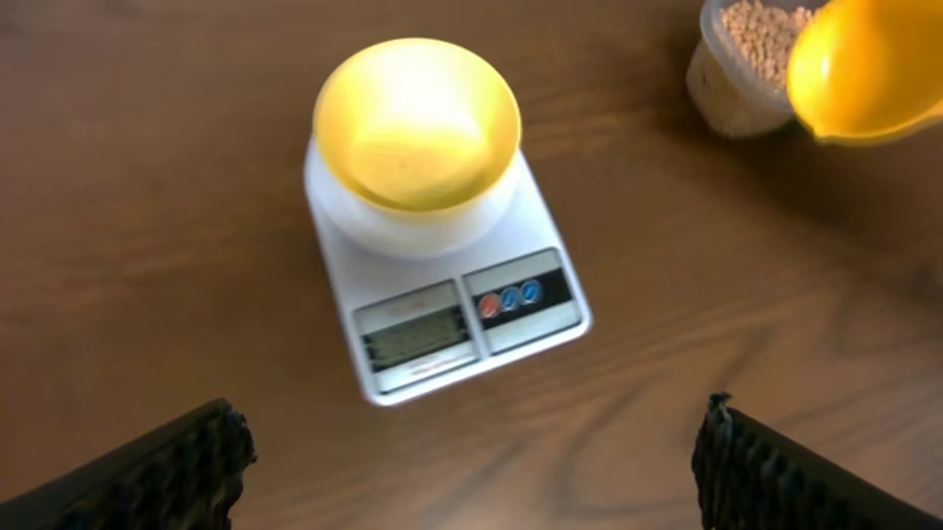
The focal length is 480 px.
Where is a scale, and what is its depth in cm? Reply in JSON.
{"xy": [460, 296], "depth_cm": 31.2}
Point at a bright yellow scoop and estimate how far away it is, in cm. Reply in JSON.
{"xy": [865, 61], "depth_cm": 21.6}
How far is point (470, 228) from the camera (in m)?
0.317
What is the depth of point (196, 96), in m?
0.368
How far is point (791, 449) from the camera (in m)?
0.075
